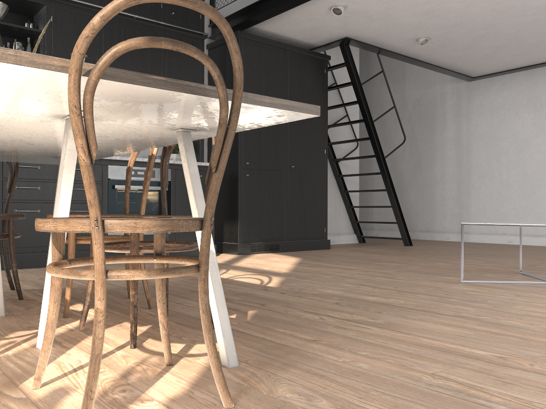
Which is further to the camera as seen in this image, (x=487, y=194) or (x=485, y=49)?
(x=487, y=194)

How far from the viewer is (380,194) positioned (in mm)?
9227

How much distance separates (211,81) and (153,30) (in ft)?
3.27

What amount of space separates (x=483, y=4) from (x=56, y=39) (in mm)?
3967

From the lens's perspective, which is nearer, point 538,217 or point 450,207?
point 538,217

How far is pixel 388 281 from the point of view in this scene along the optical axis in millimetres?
3476

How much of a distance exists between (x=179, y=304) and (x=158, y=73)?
10.3 feet

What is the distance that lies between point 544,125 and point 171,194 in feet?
17.2

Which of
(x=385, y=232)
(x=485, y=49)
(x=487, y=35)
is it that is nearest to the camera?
(x=487, y=35)

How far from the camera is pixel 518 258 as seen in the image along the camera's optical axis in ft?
16.9

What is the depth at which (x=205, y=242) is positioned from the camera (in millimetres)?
1231

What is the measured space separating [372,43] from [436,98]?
8.66 feet

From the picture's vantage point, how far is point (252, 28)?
222 inches

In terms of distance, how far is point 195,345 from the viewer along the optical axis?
1.79m

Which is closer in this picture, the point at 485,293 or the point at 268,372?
the point at 268,372

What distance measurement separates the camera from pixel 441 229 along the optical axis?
27.2 ft

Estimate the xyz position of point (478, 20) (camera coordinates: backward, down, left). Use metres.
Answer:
(-5.44, -1.92, -2.14)

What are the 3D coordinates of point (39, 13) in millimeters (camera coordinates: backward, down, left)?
(-4536, -1689, 2054)

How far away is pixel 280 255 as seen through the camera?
542 centimetres

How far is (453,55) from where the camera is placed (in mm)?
6660

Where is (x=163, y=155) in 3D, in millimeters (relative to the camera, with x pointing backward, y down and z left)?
(-2291, -216, 486)

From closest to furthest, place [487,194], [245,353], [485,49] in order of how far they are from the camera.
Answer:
1. [245,353]
2. [485,49]
3. [487,194]

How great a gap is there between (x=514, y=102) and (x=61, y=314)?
7.03 metres
